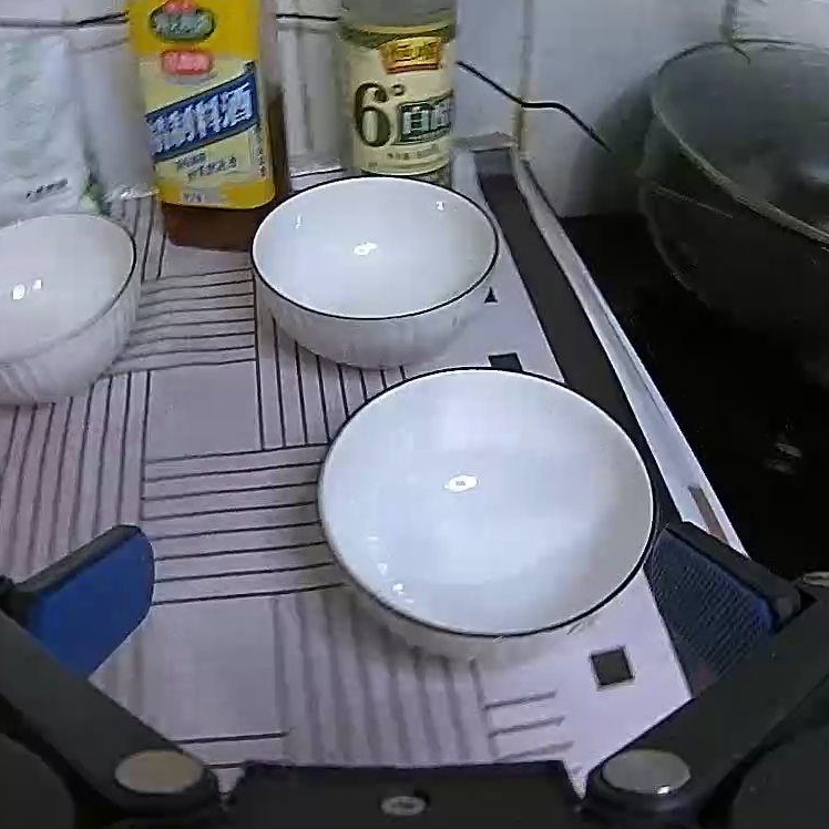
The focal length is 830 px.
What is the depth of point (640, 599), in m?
0.35
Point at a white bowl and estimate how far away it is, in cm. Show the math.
Position in the image: (372, 268)
Edges: (256, 272), (491, 272)
Span in pixels = 491 - 256 = 235 px
Physical span ≈ 12.2 cm
Depth = focal length × physical span / span in pixels = 830 × 12.2 / 235 = 43.1 cm
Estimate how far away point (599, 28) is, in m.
0.54
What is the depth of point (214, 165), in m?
0.47
